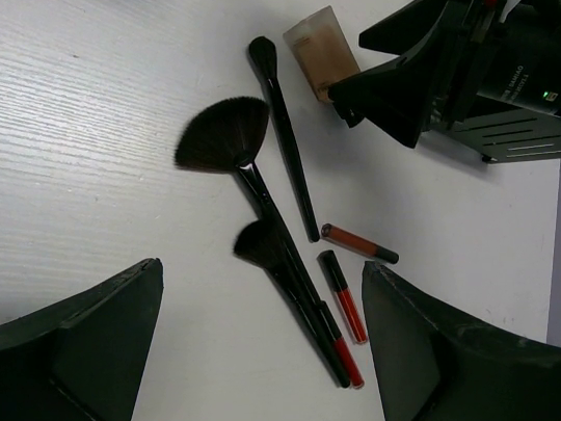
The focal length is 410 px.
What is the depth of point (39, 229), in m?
0.233
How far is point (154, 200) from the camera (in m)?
0.273
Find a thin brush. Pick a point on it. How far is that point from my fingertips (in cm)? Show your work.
Where the fingertips would meet: pixel (260, 269), depth ≈ 14.9 cm
Thin brush: pixel (263, 53), depth ≈ 31.2 cm
Forward = object depth - fingertip depth = 31.2 - 14.9 = 16.3 cm
Right of the fingertips ≈ -0.3 cm
Down from the fingertips ≈ -14.7 cm
Distance = √(forward² + right² + down²) = √(16.3² + (-0.3)² + (-14.7)²) = 22.0 cm
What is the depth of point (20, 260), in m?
0.227
